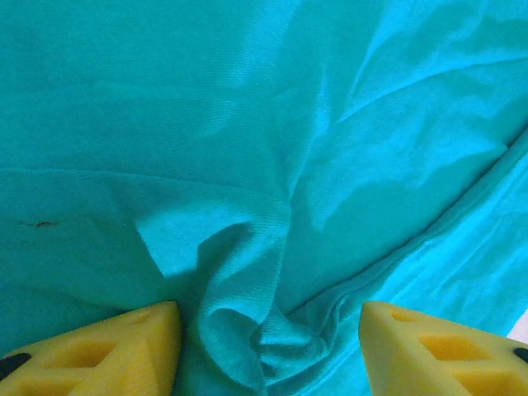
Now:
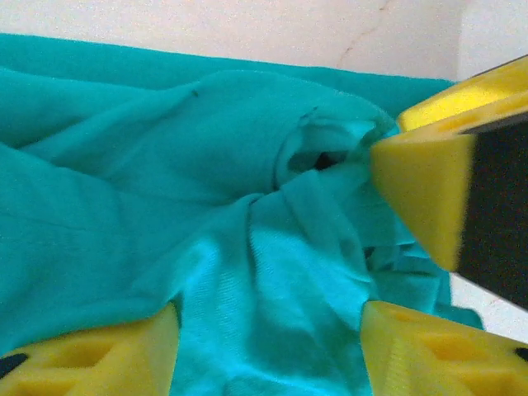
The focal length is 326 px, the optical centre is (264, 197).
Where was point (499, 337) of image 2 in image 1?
on the gripper
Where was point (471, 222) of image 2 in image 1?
out of view
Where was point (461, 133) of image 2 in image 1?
moved
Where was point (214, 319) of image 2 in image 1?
out of view
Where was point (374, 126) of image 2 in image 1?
moved
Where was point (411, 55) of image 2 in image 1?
out of view
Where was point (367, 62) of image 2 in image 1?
out of view
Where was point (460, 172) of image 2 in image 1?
out of view
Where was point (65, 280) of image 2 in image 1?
out of view
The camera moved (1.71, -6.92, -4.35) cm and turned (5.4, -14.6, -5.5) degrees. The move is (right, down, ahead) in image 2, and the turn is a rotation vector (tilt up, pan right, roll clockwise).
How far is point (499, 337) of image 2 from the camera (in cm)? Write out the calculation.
Same point in image 1: it moves with the camera, so can't triangulate
Estimated depth ≈ 6.9 cm
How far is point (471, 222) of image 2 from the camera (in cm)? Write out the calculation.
Same point in image 1: out of view, so can't triangulate
Estimated depth ≈ 7.1 cm
